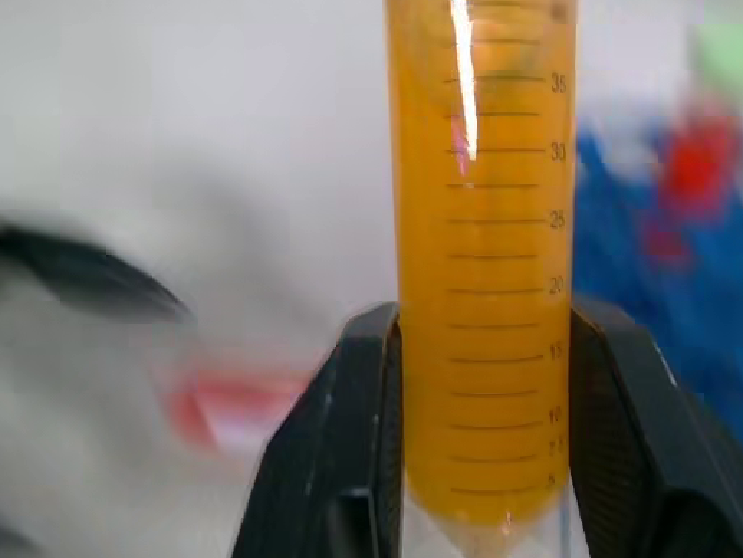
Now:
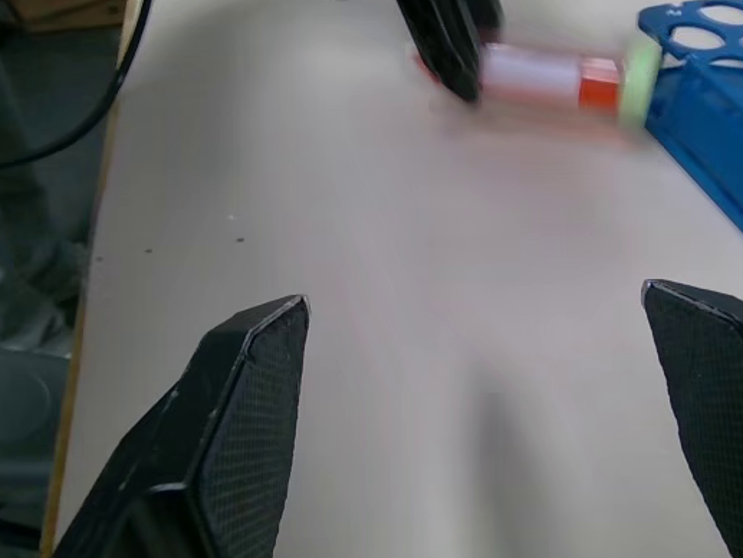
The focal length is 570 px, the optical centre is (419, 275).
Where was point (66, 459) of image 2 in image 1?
out of view
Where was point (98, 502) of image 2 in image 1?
on the gripper
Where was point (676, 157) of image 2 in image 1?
hidden
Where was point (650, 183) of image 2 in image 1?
hidden
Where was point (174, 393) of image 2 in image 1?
on the gripper
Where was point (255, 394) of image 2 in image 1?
on the gripper
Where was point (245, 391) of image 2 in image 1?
on the gripper
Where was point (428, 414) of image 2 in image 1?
out of view
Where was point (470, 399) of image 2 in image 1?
out of view
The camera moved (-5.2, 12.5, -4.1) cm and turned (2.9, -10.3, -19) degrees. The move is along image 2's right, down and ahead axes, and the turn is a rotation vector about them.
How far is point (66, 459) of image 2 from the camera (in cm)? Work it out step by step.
Match in image 1: out of view, so can't triangulate
Depth by eye: about 17.9 cm
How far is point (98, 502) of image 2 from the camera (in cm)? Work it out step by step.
Match in image 1: it moves with the camera, so can't triangulate
Depth by eye: about 5.6 cm
